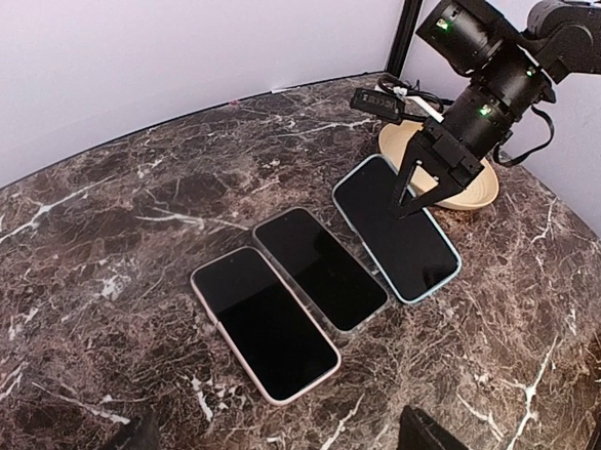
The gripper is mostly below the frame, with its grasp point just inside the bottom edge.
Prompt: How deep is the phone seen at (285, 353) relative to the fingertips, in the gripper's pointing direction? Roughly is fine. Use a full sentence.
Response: Looking down the gripper's axis, the fingertips are behind the phone seen at (285, 353) by 17 cm.

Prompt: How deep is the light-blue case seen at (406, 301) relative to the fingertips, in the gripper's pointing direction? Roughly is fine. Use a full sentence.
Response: Looking down the gripper's axis, the fingertips are behind the light-blue case by 22 cm.

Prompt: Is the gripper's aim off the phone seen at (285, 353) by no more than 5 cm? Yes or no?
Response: No.

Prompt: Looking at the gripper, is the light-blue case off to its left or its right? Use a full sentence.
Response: To reach the light-blue case, the hand has to go right.

